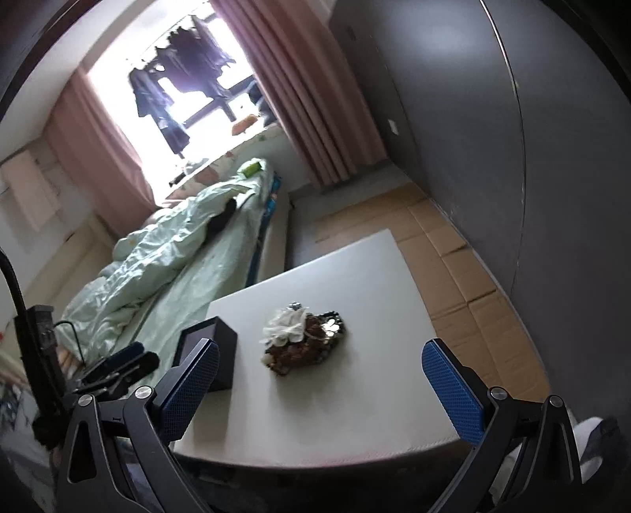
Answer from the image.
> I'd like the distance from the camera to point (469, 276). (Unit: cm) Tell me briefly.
In camera coordinates, point (469, 276) has a depth of 74.0 centimetres.
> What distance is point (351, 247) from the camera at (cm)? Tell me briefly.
The distance between the lens and point (351, 247) is 43.8 centimetres.
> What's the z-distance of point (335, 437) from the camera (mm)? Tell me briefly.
From the viewpoint of this photo, point (335, 437) is 220 millimetres away.
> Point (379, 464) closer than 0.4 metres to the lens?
Yep.
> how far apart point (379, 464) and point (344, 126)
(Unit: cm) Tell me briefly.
As the crow flies, point (379, 464) to point (344, 126) is 169.0 centimetres.
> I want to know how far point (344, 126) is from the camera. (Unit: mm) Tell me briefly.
The distance from the camera to point (344, 126) is 1405 millimetres.
